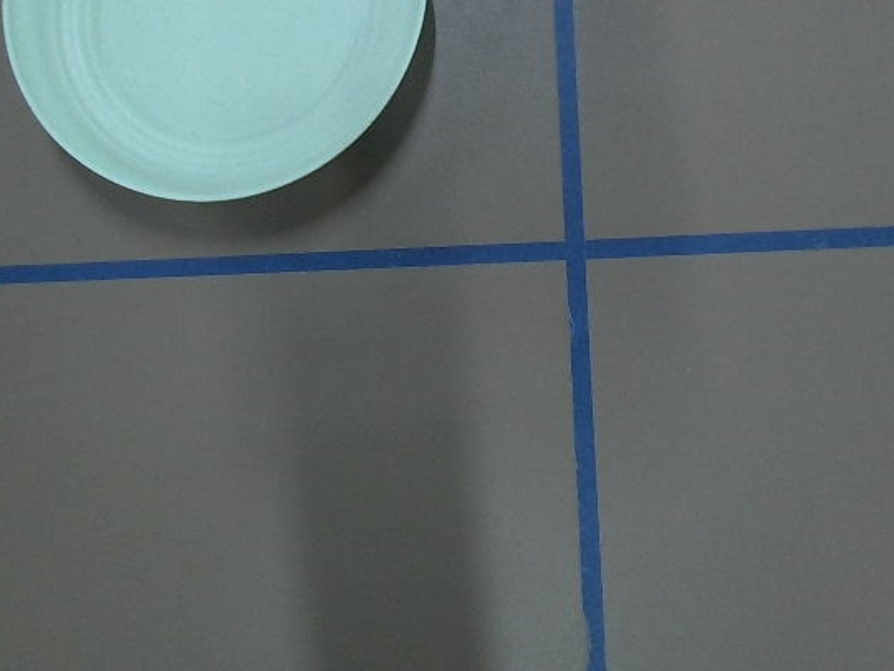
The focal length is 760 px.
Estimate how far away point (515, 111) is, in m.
0.409
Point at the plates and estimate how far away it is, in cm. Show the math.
Position in the image: (217, 27)
Edge pixels: (5, 38), (419, 38)
Size in the image = 419 − 5 = 414 px
Actual size ≈ 22.4 cm
Depth = focal length × actual size ÷ size in the image = 760 × 22.4 ÷ 414 = 41.1 cm
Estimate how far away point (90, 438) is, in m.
0.415
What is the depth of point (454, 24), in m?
0.416
